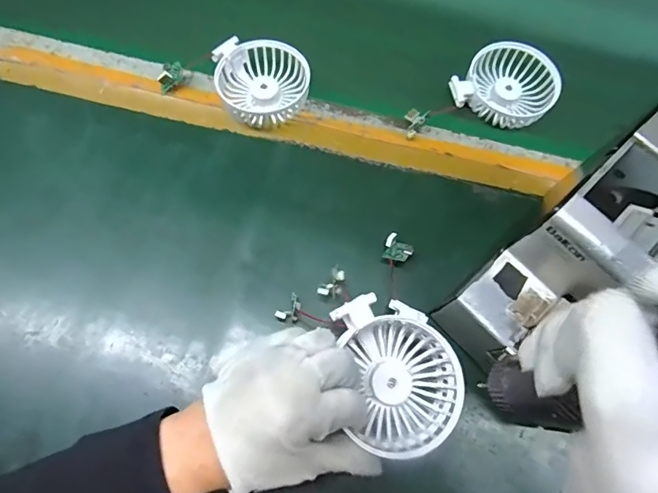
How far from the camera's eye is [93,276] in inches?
15.83

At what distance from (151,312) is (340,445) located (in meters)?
0.20

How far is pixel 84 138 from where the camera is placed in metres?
0.45

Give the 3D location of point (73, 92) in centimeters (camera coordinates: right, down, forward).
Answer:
(-25.5, -15.4, 45.1)

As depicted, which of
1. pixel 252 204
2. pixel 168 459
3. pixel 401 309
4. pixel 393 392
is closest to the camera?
pixel 168 459

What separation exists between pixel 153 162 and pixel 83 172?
0.07 meters

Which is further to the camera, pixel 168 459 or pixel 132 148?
pixel 132 148

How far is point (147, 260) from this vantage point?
1.350ft

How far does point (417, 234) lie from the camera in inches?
16.84

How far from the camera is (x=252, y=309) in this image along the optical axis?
0.40 m

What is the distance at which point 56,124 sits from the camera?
0.45 meters

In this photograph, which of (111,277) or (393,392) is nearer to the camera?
(393,392)

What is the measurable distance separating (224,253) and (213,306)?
1.95 inches

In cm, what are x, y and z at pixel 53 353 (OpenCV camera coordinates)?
(-22.9, 8.9, 38.0)

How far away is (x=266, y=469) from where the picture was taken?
0.28 meters

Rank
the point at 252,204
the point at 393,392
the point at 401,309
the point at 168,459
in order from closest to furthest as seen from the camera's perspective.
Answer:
the point at 168,459 < the point at 393,392 < the point at 401,309 < the point at 252,204

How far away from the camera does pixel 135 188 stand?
433 millimetres

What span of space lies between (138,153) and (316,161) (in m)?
0.17

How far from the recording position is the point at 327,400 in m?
0.28

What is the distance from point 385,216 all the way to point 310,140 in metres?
0.10

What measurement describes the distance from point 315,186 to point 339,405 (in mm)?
224

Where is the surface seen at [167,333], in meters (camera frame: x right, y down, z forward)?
(-0.137, 0.074, 0.390)

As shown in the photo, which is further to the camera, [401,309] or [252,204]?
[252,204]
